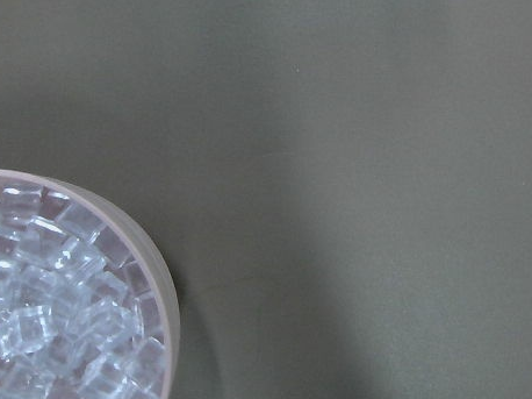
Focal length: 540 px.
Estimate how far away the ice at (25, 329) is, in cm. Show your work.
Physical size ~ 2.8 cm
Opposite edges: (20, 308), (31, 352)
Size in the image = sqrt((31 - 20)**2 + (352 - 308)**2) = 45 px
Distance = focal length * physical size / size in the image = 540 * 2.8 / 45 = 33.6 cm
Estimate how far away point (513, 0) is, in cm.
36.8
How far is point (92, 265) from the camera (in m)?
0.326
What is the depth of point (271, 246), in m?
0.379
